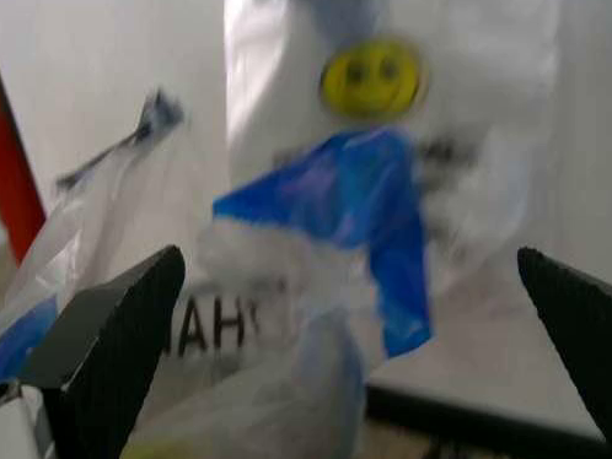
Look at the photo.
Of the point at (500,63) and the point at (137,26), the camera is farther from the point at (137,26).
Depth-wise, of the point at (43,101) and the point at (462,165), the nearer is the point at (462,165).
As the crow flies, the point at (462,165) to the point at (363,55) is 4.9 inches.
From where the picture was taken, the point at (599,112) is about 13.7 inches away.
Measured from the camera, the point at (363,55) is 15.7 inches away.
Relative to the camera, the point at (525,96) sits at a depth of 12.7 inches.
